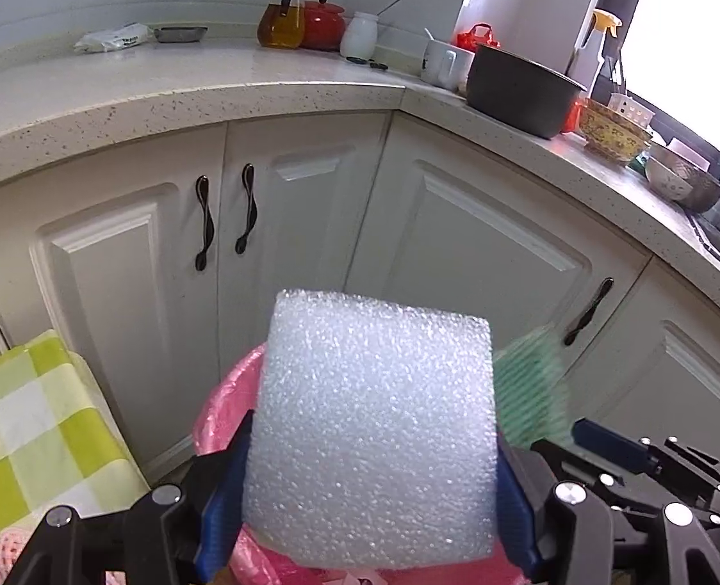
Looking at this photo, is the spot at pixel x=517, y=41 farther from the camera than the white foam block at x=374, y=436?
Yes.
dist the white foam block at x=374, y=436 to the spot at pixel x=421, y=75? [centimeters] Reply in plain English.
Straight-line distance, the white foam block at x=374, y=436 to the spot at pixel x=421, y=75: 73.4cm.
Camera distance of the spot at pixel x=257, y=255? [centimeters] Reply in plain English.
The spot at pixel x=257, y=255 is at a depth of 56.1cm.
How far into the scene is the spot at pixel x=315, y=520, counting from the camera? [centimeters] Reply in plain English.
The spot at pixel x=315, y=520 lies at roughly 8.4cm from the camera.
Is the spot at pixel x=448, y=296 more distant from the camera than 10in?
Yes.
